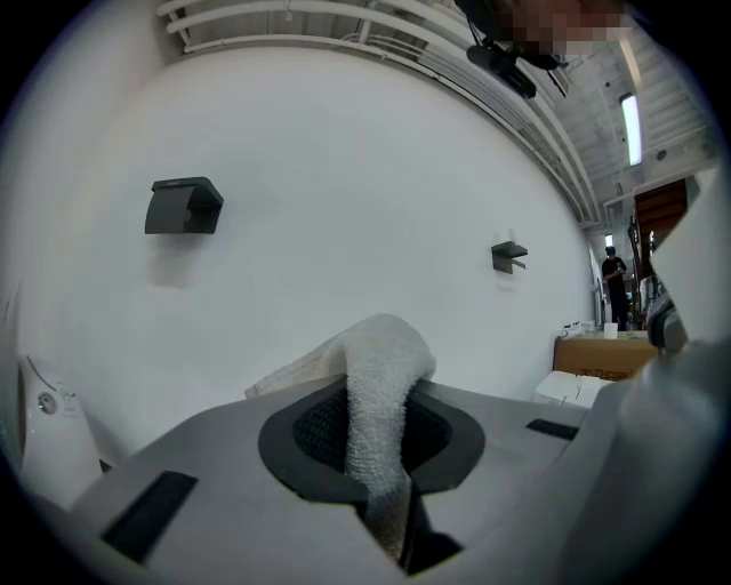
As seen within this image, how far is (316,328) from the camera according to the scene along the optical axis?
0.428 metres

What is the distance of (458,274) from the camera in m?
0.584

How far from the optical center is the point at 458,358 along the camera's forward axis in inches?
21.52

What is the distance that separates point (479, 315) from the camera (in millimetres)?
596

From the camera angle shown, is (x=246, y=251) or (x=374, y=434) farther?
(x=246, y=251)

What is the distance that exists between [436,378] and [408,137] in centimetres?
98.7

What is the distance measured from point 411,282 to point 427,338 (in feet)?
0.607

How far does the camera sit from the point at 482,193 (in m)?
0.712

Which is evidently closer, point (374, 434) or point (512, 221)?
point (374, 434)

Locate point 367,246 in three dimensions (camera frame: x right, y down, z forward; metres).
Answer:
(0.007, -0.132, 0.490)

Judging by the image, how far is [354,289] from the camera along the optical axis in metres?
0.467

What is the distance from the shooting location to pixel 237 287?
37.9 centimetres

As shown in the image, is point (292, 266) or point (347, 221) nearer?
point (292, 266)

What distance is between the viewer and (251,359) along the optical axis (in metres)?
0.372

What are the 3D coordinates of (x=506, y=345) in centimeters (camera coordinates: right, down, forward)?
(64.4, 24.6, 63.5)

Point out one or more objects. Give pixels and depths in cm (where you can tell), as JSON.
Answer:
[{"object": "cloth", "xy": [382, 370], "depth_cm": 7.8}, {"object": "black bracket", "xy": [182, 207]}]

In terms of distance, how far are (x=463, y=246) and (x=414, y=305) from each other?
336 millimetres

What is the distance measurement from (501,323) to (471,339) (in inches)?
8.73
